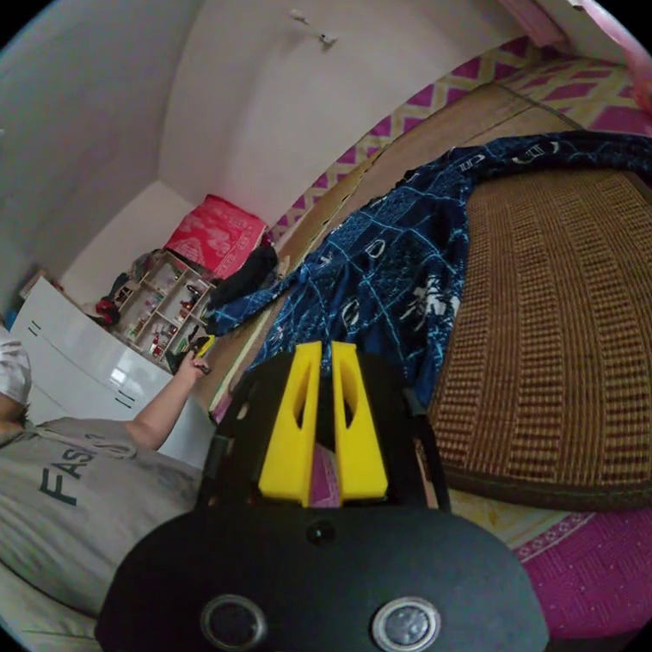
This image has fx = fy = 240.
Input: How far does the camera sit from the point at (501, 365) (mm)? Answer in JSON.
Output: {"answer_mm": 203}
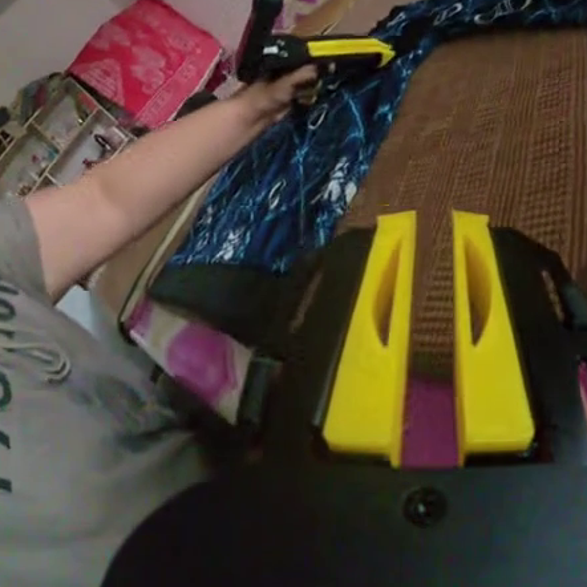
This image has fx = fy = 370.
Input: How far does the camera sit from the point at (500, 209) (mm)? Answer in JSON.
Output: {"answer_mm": 265}
